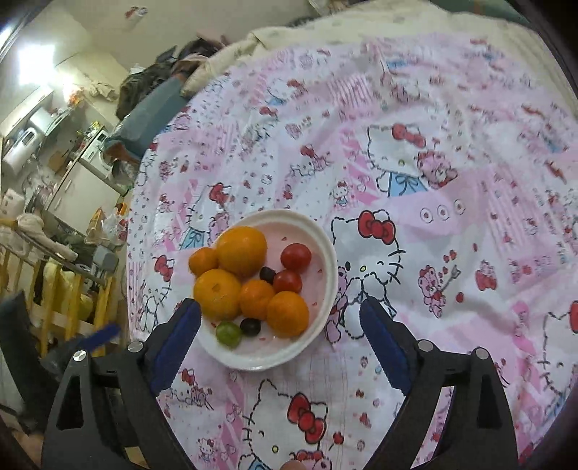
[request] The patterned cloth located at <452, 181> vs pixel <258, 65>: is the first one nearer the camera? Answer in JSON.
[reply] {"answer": true}
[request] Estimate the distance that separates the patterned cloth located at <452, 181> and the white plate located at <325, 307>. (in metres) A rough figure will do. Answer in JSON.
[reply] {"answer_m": 0.20}
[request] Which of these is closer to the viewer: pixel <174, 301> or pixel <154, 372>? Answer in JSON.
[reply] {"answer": "pixel <154, 372>"}
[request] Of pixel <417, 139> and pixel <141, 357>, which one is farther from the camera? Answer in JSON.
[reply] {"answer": "pixel <417, 139>"}
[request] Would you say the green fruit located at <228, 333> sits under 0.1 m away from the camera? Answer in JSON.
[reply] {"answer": false}
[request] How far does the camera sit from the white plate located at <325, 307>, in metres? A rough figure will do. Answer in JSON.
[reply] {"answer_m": 0.20}
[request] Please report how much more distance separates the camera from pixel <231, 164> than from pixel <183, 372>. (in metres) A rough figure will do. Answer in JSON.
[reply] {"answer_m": 0.16}
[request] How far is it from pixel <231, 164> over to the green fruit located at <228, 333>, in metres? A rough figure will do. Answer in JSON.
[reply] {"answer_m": 0.31}
